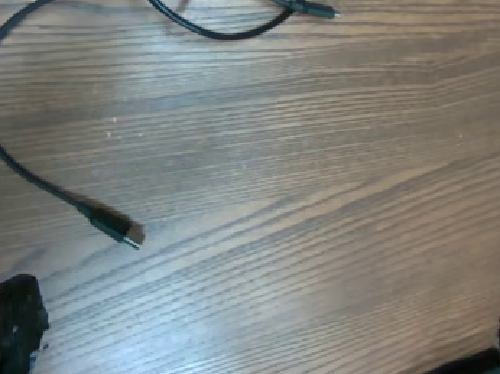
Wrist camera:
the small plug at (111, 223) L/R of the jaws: Left
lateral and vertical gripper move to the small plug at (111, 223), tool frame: Left: 114 mm, down: 120 mm
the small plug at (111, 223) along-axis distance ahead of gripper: 191 mm
